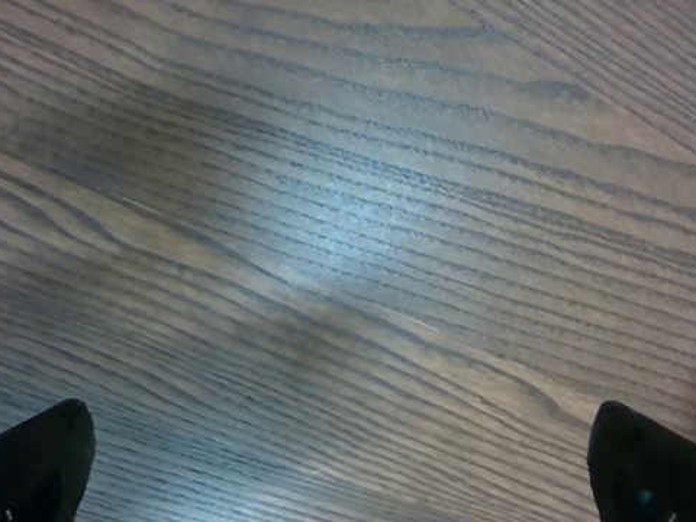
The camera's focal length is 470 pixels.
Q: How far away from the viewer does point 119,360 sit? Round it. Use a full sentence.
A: The camera sees point 119,360 at a depth of 7 in.
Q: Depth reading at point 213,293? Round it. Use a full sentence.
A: Looking through the camera, point 213,293 is about 7 in away.
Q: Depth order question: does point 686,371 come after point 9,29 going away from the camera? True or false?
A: true
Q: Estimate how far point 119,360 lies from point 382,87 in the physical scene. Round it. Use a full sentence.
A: The Euclidean distance from point 382,87 to point 119,360 measures 6 in.
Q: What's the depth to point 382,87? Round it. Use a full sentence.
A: The distance from the camera to point 382,87 is 7 in.
